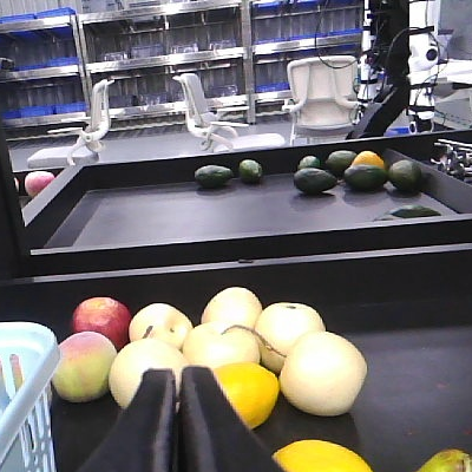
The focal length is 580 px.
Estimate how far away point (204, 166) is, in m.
1.57
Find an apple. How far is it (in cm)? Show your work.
Location: (143, 354)
Endpoints: (108, 381), (183, 355)
Size in pixels = sqrt((183 - 108)**2 + (381 - 355)**2) = 79 px
Physical size ~ 8.0 cm
Distance = focal length * physical size / size in pixels = 580 * 8.0 / 79 = 58.7 cm
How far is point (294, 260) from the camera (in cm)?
79.4
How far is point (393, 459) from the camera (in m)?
0.51
